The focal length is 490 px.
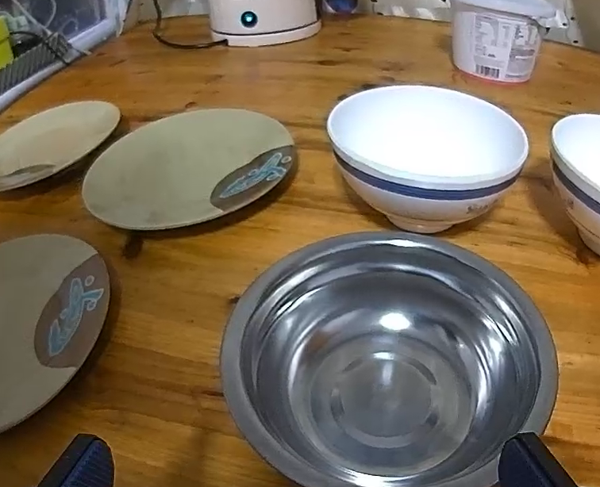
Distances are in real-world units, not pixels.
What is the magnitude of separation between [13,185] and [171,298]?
0.185 meters

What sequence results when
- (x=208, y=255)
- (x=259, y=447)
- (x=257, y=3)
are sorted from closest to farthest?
(x=259, y=447) < (x=208, y=255) < (x=257, y=3)

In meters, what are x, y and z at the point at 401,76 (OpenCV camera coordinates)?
(0.102, -0.171, 0.468)

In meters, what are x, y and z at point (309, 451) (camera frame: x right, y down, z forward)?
(0.004, 0.078, 0.172)

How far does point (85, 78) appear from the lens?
1.805 ft

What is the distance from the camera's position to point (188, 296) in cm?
25.7

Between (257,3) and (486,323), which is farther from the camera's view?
(257,3)

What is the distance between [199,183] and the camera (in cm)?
32.3

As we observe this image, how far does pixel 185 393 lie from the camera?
211mm

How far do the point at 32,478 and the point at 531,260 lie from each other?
28.6cm

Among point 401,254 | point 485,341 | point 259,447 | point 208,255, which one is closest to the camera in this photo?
point 259,447

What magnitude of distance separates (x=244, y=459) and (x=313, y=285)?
81mm

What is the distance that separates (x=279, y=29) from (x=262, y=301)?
17.98 inches

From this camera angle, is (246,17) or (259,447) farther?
(246,17)

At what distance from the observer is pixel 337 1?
2.176 ft

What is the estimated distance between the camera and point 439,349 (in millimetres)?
208

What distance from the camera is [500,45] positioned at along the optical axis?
16.69 inches

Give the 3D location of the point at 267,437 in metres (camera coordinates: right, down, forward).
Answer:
(-0.011, 0.063, 0.151)

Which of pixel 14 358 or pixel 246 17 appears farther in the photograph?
pixel 246 17

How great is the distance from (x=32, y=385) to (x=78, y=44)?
69.7 cm

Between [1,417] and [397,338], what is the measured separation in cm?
19.2

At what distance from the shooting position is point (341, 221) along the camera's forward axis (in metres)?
0.295

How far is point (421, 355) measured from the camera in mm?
209
